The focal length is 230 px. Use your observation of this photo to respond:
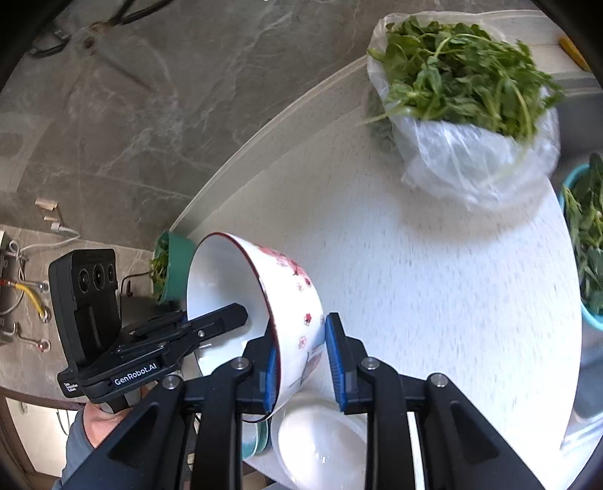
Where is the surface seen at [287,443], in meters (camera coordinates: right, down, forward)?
(-0.022, 0.265, 0.259)

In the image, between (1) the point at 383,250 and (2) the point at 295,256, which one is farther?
(2) the point at 295,256

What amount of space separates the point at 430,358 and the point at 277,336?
0.167m

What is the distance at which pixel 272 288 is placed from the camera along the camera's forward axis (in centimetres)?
9.4

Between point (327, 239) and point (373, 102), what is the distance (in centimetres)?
19.4

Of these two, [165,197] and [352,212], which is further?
[165,197]

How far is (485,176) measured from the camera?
0.126 metres

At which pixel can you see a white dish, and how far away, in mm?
[320,449], 228 mm

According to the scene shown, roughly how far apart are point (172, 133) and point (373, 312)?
1.274 ft

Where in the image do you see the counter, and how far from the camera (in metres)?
(415, 271), 0.201 metres

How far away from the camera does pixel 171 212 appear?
53.0 cm

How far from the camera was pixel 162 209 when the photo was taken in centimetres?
50.7

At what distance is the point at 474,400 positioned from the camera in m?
0.136

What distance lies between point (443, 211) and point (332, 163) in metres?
0.160

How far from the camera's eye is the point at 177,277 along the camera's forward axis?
1.612 ft

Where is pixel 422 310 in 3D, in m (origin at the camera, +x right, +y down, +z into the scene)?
(0.112, 0.046, 0.191)

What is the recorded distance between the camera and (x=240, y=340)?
7.11 inches

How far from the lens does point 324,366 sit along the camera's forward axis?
9.82 inches

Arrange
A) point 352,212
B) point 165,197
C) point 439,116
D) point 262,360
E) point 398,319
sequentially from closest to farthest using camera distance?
1. point 262,360
2. point 439,116
3. point 398,319
4. point 352,212
5. point 165,197
